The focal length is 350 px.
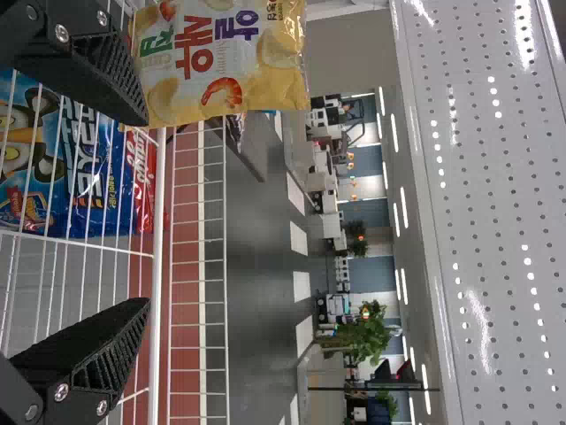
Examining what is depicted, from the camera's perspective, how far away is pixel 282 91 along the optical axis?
38.7 centimetres

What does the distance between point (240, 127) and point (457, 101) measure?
38.77 inches

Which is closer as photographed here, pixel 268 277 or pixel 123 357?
pixel 123 357

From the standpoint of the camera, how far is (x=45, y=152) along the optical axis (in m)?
0.407

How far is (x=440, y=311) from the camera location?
1.246ft

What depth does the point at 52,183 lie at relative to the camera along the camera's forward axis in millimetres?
403

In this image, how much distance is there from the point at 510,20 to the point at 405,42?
0.432 ft

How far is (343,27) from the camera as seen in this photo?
5.763 ft

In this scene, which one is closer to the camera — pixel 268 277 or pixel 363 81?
pixel 363 81

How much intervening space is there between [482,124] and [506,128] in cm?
2.7

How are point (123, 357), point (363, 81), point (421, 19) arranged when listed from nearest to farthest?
point (123, 357) → point (421, 19) → point (363, 81)

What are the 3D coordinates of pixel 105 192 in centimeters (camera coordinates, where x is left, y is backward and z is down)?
(22.5, -43.1, -2.2)

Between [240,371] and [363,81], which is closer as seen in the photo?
[363,81]

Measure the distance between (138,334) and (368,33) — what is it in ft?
6.502

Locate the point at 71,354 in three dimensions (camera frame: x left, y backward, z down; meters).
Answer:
(0.066, -0.105, 0.044)

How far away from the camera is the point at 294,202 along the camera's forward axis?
6.160 meters

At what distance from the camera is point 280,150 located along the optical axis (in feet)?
18.706

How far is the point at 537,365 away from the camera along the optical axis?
35.0 cm

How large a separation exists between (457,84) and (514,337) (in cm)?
30.1

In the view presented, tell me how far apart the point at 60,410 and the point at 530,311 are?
419 millimetres

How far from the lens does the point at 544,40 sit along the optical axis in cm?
43.0

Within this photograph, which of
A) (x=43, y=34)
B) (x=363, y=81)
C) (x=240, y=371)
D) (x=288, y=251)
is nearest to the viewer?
(x=43, y=34)

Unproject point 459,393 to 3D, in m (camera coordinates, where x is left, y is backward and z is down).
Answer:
(-0.179, -0.358, 0.190)
